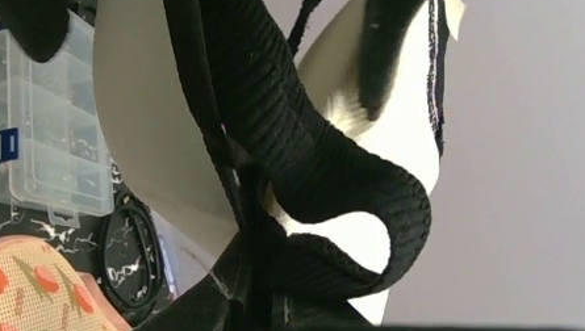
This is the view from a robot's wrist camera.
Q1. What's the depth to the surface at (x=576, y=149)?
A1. 65.9 centimeters.

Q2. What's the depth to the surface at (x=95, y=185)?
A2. 55.6 centimeters.

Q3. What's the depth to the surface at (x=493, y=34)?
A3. 66.9 centimeters.

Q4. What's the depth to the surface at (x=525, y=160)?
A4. 67.4 centimeters.

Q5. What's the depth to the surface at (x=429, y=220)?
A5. 10.5 centimeters.

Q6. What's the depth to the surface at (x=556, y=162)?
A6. 66.6 centimeters.

